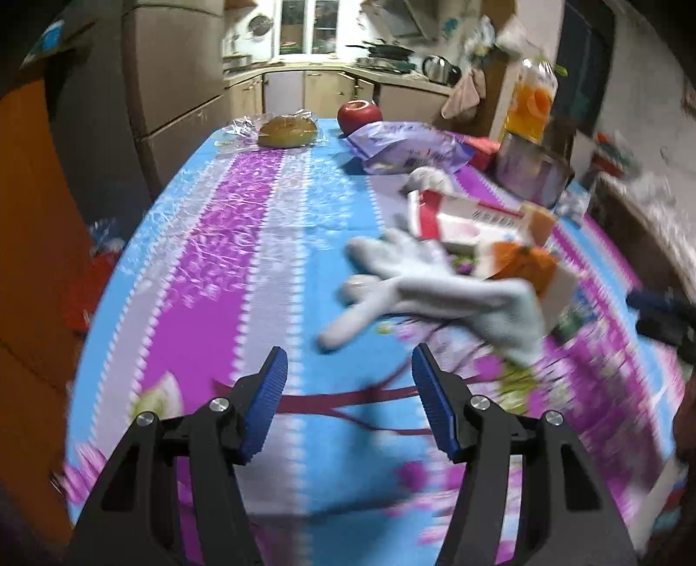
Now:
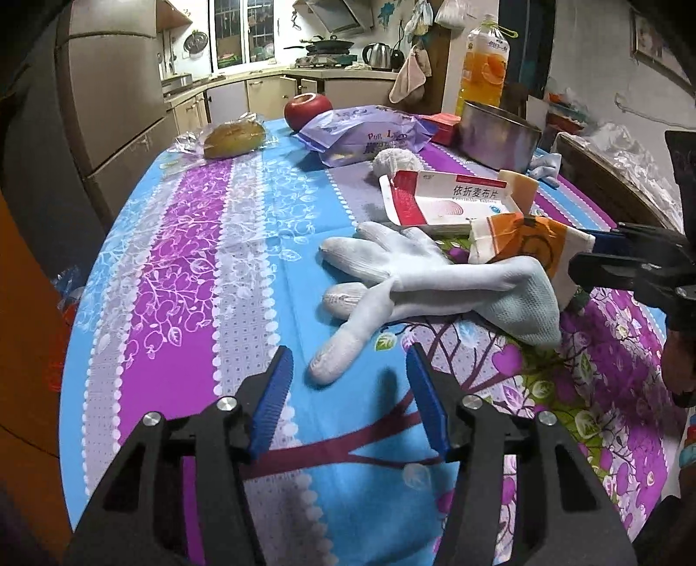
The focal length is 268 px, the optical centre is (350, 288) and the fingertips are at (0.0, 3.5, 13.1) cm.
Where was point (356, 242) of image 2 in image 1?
[378, 244]
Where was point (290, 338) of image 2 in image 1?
[311, 310]
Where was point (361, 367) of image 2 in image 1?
[361, 343]
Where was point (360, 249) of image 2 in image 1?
[380, 249]
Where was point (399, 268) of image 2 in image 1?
[407, 271]
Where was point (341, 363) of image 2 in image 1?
[345, 336]
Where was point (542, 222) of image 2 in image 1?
[535, 253]
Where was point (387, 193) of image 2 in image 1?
[413, 207]
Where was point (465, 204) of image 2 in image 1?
[481, 228]
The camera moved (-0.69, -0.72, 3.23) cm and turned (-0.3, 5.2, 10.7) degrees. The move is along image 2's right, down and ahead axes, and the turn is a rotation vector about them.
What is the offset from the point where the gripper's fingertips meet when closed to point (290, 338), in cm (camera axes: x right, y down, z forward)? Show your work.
Match in image 1: (311, 310)
Lens distortion: small
Without the rotation = (311, 310) rotated by (0.3, -5.2, -10.7) degrees = (291, 318)
Disparity in y = 318 - 338 = -20 px
Pixels from centre = 318 - 288 = 30 px
Depth = (focal length * move down - pixels from centre * move ahead) / disparity = (268 * (-0.72) - 30 * 3.23) / (-20) = (-192.96 - 96.9) / (-20) = -289.86 / (-20) = 14.5 cm
Right of the camera = (x - centre x) * depth / focal length = (290 - 350) * 14.5 / 268 = -3.2 cm
Down from the camera = (y - centre y) * depth / focal length = (338 - 288) * 14.5 / 268 = 2.7 cm
Offset = (right, down, depth) - fingertips = (-3.2, 2.7, 14.5) - (0.0, 3.5, 13.1) = (-3.2, -0.8, 1.4) cm
Between the fingers? no
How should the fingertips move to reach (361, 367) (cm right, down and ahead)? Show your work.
Match in image 1: (361, 343)
Lens distortion: too large to triangulate
Estimated depth ≈ 13.5 cm
Right of the camera = (x - centre x) * depth / focal length = (361 - 350) * 13.5 / 268 = 0.6 cm
Down from the camera = (y - centre y) * depth / focal length = (367 - 288) * 13.5 / 268 = 4.0 cm
Offset = (right, down, depth) - fingertips = (0.6, 4.0, 13.5) - (0.0, 3.5, 13.1) = (0.6, 0.5, 0.4) cm
Between the fingers? yes
